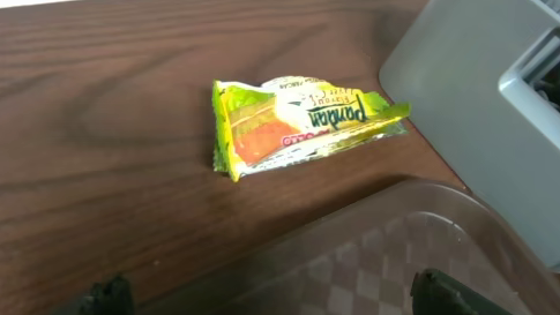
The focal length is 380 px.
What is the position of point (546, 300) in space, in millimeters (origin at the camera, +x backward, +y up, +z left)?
(-201, -76, -142)

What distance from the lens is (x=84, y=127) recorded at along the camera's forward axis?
7.82 inches

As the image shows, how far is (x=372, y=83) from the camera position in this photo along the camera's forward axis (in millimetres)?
282

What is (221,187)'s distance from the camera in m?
0.199

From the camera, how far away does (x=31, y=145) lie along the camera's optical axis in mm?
185

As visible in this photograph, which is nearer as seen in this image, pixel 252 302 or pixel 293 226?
pixel 252 302

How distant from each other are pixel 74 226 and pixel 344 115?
16.5 cm

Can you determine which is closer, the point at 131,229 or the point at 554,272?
the point at 131,229

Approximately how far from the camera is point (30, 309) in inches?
5.73

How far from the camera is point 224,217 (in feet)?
0.624

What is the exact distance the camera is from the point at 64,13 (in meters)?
0.242

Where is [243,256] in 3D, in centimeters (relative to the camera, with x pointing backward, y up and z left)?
(-17.5, -4.6, 1.7)

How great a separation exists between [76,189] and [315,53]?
0.620 ft

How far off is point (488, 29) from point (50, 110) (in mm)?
244

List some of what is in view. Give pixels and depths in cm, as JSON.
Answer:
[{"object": "snack wrapper", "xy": [303, 126], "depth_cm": 22.6}]

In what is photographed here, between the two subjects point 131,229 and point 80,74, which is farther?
point 80,74

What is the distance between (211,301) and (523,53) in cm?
19.8

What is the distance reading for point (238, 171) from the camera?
0.195m
